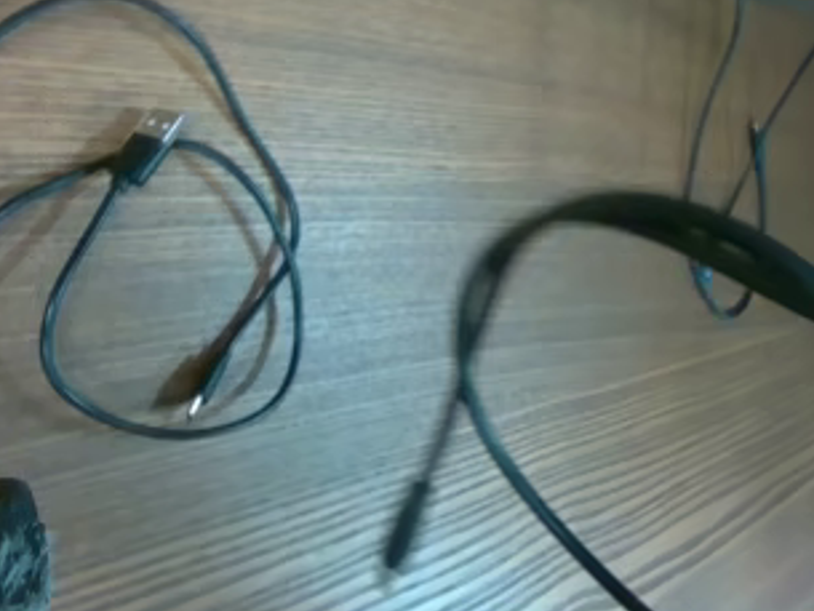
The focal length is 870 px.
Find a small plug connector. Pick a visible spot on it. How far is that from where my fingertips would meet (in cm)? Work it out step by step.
Where the fingertips would meet: at (449, 532), depth ≈ 9.5 cm
Small plug connector: at (150, 142), depth ≈ 29.6 cm
Forward = object depth − fingertip depth = 29.6 − 9.5 = 20.1 cm
Right of the fingertips ≈ -10.4 cm
Down from the fingertips ≈ -6.2 cm
Distance = √(forward² + right² + down²) = √(20.1² + (-10.4)² + (-6.2)²) = 23.5 cm
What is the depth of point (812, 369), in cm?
73.7
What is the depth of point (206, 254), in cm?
31.4
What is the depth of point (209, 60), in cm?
31.6
